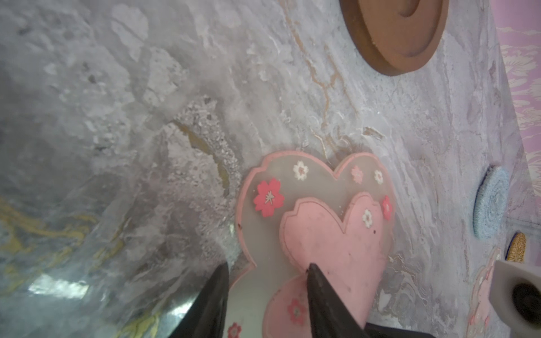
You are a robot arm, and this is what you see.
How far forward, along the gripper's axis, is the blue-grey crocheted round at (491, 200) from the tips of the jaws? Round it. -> Counting only the direction the gripper points, the blue-grey crocheted round at (491, 200) is ahead of the jaw tips by 15cm.
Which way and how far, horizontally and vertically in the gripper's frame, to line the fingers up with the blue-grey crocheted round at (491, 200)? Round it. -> Aligning the claw with the blue-grey crocheted round at (491, 200) in the gripper's own frame takes 31cm to the right and 7cm down.
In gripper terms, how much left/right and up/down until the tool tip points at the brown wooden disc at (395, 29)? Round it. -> The in-plane displacement between the gripper axis and the brown wooden disc at (395, 29) amounts to 8cm to the right and 11cm up.
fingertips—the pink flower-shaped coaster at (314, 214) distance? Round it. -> The pink flower-shaped coaster at (314, 214) sits 4cm from the gripper's fingertips.
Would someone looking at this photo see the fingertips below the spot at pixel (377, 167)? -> Yes.
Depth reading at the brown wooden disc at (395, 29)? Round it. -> The brown wooden disc at (395, 29) lies at roughly 12cm from the camera.
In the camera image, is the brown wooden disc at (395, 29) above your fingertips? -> Yes.
